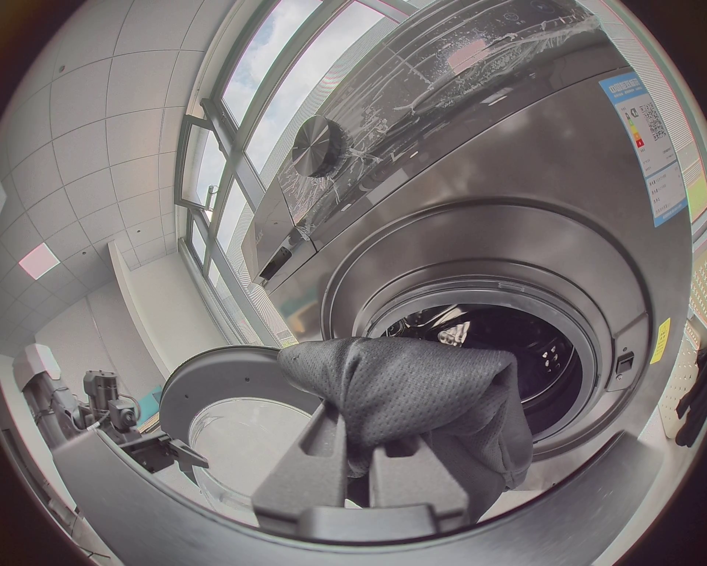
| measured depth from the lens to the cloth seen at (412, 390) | 6.3 centimetres |
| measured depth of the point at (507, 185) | 10.0 centimetres |
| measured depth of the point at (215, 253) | 231.0 centimetres |
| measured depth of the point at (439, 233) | 15.1 centimetres |
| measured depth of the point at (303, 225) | 21.1 centimetres |
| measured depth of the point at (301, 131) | 15.4 centimetres |
